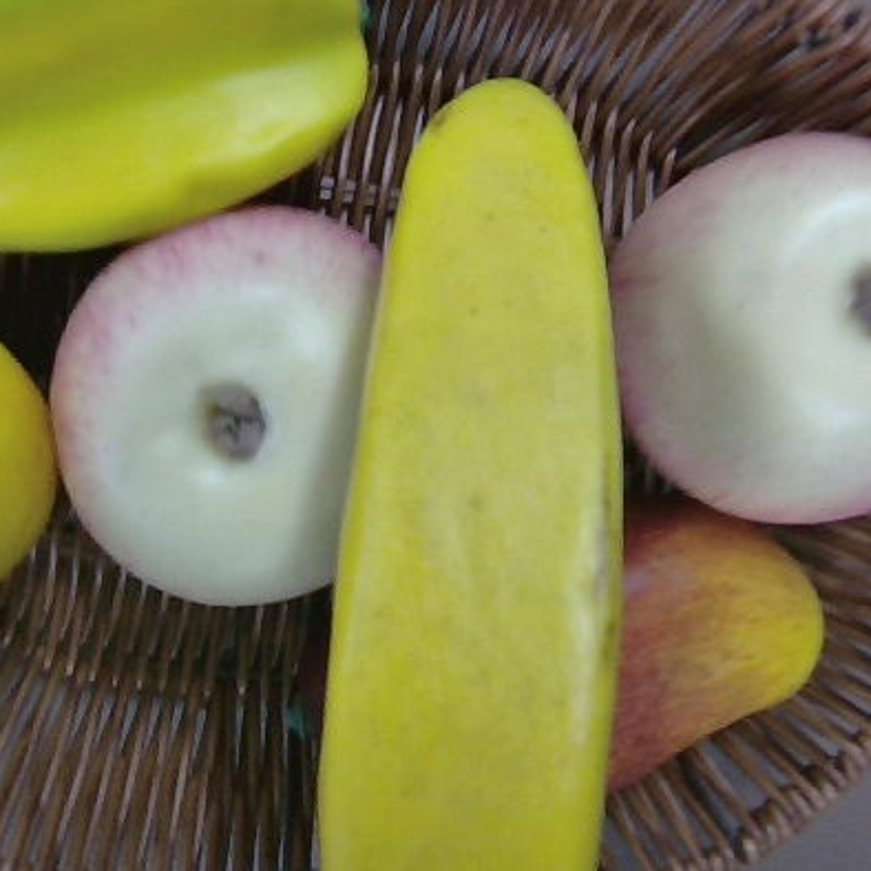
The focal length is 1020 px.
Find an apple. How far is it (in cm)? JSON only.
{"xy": [213, 352], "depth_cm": 18.0}
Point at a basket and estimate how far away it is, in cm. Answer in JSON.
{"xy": [85, 743], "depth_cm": 23.9}
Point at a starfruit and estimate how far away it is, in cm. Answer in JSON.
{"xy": [105, 69], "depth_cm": 18.0}
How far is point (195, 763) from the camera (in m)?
0.243
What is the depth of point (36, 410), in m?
0.195
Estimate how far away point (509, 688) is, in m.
0.129
